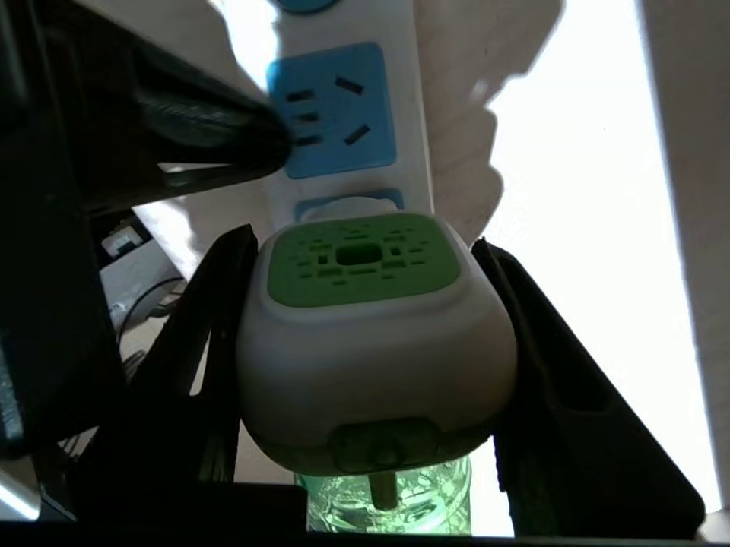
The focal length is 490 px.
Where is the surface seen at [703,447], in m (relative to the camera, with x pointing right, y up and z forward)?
(0.179, -0.093, 0.268)

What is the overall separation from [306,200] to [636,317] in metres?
0.16

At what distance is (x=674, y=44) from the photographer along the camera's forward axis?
181 mm

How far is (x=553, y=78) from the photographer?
18.8 cm

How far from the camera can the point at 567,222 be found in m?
0.22

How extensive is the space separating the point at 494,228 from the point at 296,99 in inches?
4.02

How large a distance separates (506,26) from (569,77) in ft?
0.10

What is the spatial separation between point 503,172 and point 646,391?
0.450ft

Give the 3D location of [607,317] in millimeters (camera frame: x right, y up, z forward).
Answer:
(111, -20, 230)

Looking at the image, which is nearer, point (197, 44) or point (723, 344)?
point (197, 44)

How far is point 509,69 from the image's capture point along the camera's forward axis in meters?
0.19

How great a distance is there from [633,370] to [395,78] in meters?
0.18

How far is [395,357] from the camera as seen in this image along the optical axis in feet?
0.25

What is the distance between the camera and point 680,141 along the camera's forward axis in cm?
19.7

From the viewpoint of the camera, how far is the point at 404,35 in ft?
0.54

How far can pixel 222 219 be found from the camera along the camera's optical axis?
0.20m

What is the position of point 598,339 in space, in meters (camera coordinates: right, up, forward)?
(0.108, -0.031, 0.233)

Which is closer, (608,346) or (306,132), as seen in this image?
(306,132)

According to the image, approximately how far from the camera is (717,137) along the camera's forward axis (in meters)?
0.20

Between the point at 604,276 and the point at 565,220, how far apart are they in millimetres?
33
